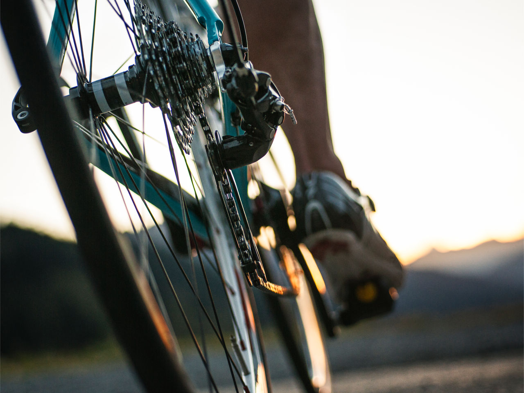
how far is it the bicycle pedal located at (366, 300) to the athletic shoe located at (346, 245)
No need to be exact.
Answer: 8 cm
